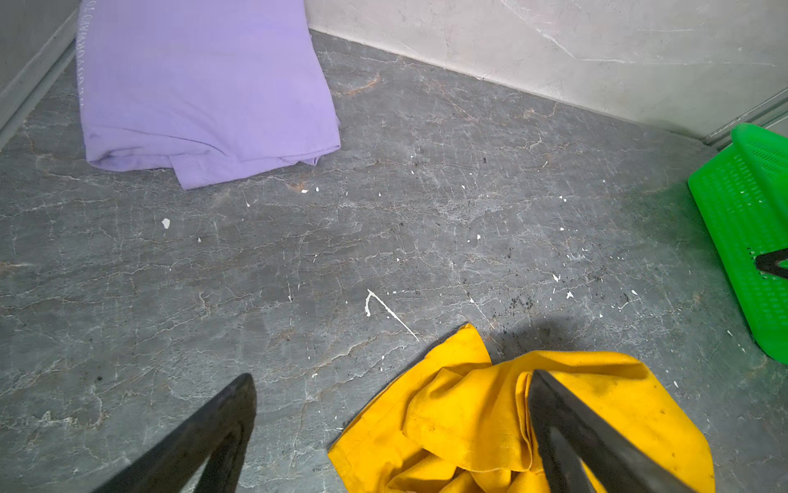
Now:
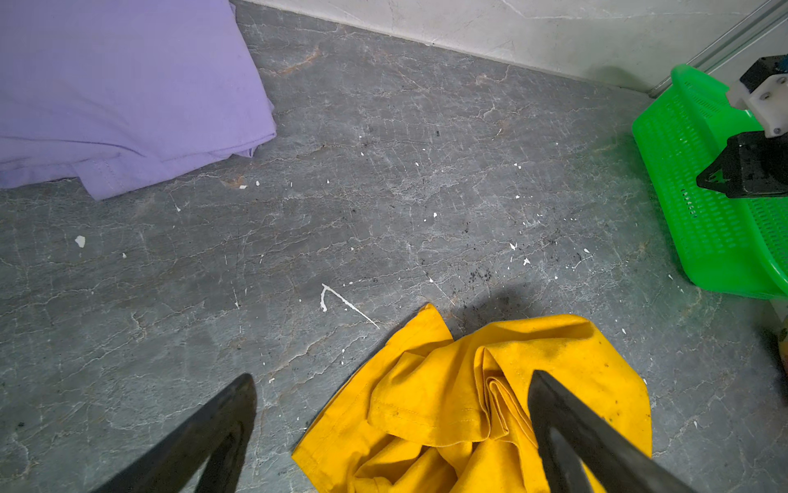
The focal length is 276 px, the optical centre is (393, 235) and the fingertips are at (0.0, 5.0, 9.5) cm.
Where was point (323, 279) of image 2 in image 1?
[368, 285]
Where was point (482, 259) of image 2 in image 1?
[523, 287]
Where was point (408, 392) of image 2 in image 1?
[445, 409]
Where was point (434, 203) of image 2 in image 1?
[478, 226]
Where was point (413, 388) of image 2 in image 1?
[450, 406]
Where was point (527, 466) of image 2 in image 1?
out of view
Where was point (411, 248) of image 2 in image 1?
[454, 266]
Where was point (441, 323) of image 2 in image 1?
[480, 345]
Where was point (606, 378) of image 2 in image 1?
[662, 427]
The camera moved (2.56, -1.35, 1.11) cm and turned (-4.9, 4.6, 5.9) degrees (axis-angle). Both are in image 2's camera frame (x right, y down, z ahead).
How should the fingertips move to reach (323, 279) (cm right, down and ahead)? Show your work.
Same point in image 1: (368, 285)
Lens distortion: small
With the camera's turn undone = (368, 285) rotated by (4.9, -4.6, -5.9) degrees = (350, 265)
Shift in x = 350 - 323 = 27 px
Pixels from centre = 350 - 393 = -43 px
Depth = (focal length × move right - pixels from centre × move ahead) / shift = (276 × 2.56 - (-43) × 1.11) / 27 = (706.56 - (-47.73)) / 27 = 754.29 / 27 = 27.9 cm
Right of the camera ≈ -7.1 cm
Down from the camera ≈ 4.2 cm
From the fingertips = (right, down, depth) - fingertips = (-7.1, 4.2, 27.9) - (0.0, 5.0, 9.5) = (-7.1, -0.8, 18.4) cm
Would the fingertips close on that exact spot? no
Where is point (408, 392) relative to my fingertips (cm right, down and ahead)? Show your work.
Same point in image 1: (445, 409)
Lens distortion: small
With the camera's turn undone = (445, 409) rotated by (4.9, -4.6, -5.9) degrees = (436, 371)
Shift in x = 436 - 408 = 28 px
Pixels from centre = 436 - 393 = 43 px
Depth = (focal length × move right - pixels from centre × move ahead) / shift = (276 × 2.56 - 43 × 1.11) / 28 = (706.56 - 47.73) / 28 = 658.83 / 28 = 23.5 cm
Right of the camera ≈ 1.3 cm
Down from the camera ≈ 12.5 cm
From the fingertips = (right, down, depth) - fingertips = (1.3, 12.5, 23.5) - (0.0, 5.0, 9.5) = (1.3, 7.5, 14.0) cm
Would the fingertips close on that exact spot? no
